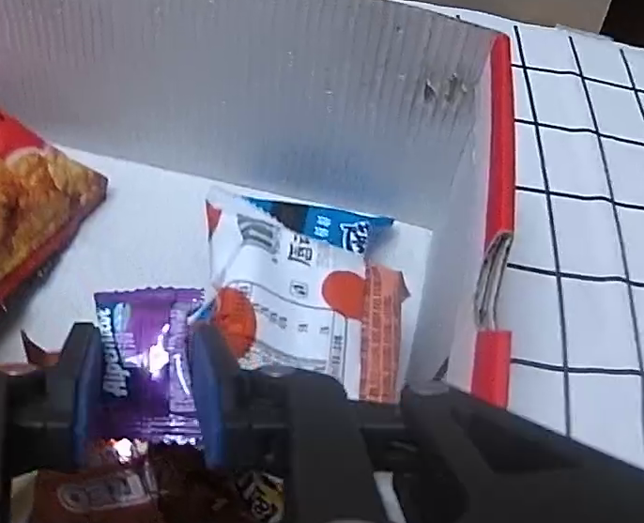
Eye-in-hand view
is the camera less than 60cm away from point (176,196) yes
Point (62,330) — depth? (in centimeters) 25.4cm from the camera.
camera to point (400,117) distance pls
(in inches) 10.2in or so.
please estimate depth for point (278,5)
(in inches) Point (278,5) sits about 9.1in away.
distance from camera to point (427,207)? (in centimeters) 29.1cm.
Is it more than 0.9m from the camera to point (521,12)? yes
